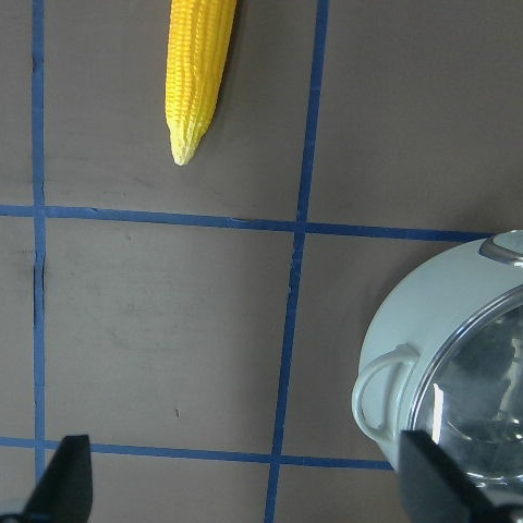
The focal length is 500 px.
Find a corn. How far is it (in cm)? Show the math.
Pixel: (199, 22)
Opposite edges: (165, 79), (219, 83)
Apparent size = √((219 - 165)² + (83 - 79)²) = 54 px
Physical size ≈ 4.3 cm
Depth = focal length × physical size / apparent size = 500 × 4.3 / 54 = 39.8 cm
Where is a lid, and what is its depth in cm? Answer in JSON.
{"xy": [479, 403], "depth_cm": 42.7}
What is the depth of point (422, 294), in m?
0.388
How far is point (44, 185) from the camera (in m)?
0.455
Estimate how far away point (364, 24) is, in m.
0.423
